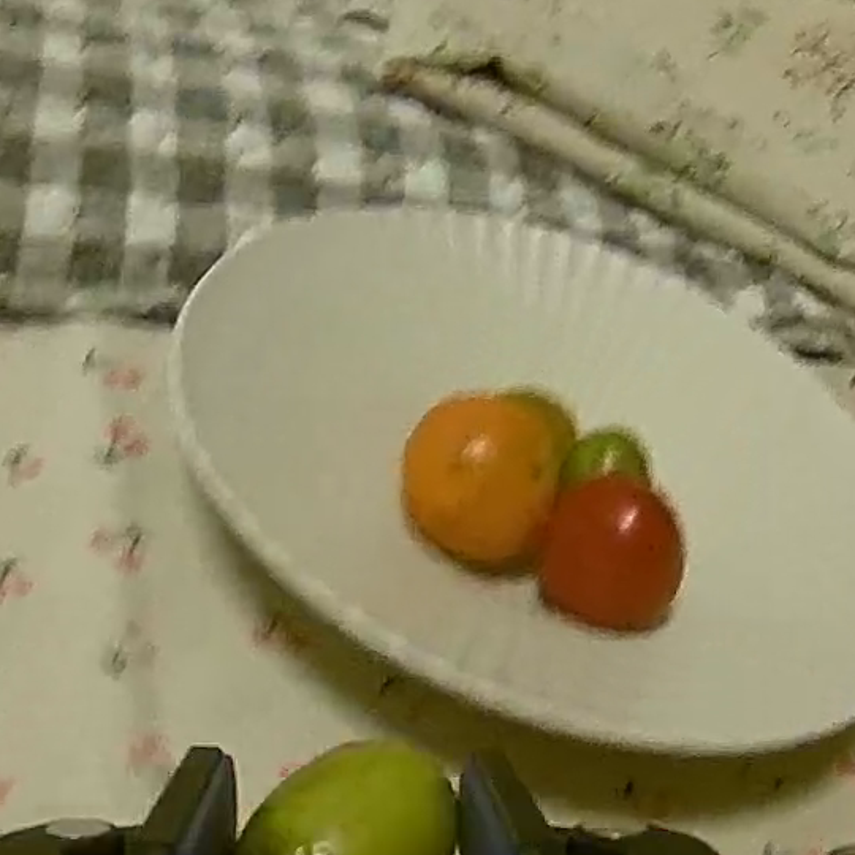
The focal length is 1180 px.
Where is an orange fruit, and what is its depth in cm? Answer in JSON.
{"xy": [483, 453], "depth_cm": 28.8}
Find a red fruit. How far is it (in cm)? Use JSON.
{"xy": [615, 539], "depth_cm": 27.9}
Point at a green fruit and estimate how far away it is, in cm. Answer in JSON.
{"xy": [342, 854], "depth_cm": 14.6}
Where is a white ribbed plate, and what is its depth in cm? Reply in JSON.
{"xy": [315, 345], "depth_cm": 32.9}
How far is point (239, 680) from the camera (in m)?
0.264
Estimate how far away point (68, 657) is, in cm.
25.4
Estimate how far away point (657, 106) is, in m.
0.443
